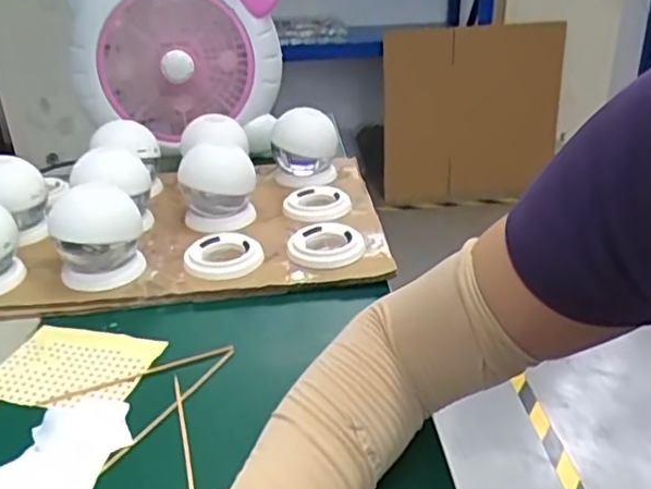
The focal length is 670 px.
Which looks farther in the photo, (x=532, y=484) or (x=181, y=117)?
(x=532, y=484)

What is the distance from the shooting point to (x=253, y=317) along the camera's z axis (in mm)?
581

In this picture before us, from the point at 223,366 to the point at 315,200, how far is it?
0.906 ft

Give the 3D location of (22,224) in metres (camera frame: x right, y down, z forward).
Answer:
(-0.297, -0.019, 0.652)

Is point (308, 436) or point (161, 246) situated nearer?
point (308, 436)

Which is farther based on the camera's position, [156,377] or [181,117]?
[181,117]

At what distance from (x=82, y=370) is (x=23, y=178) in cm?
28.3

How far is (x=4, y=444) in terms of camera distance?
428 millimetres

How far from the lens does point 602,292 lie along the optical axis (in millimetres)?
302

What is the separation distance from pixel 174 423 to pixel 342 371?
141 millimetres

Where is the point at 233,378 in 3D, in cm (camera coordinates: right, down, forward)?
(-7.1, 10.3, 51.2)

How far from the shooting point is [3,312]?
0.571 metres

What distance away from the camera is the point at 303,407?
362 mm

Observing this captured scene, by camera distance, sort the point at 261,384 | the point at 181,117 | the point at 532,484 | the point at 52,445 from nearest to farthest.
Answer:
the point at 52,445 → the point at 261,384 → the point at 181,117 → the point at 532,484

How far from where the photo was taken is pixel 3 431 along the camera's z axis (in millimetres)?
447

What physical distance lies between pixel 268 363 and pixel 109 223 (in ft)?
0.725

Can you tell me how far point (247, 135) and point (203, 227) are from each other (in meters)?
0.216

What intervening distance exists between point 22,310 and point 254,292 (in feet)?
0.648

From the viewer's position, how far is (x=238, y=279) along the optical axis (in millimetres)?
599

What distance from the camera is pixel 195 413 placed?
18.59 inches

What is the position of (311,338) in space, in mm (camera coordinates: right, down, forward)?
(-12, 83, 590)

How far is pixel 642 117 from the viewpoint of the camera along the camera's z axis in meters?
0.255

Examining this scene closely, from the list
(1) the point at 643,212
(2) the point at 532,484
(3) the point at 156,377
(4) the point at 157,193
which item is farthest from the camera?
(2) the point at 532,484
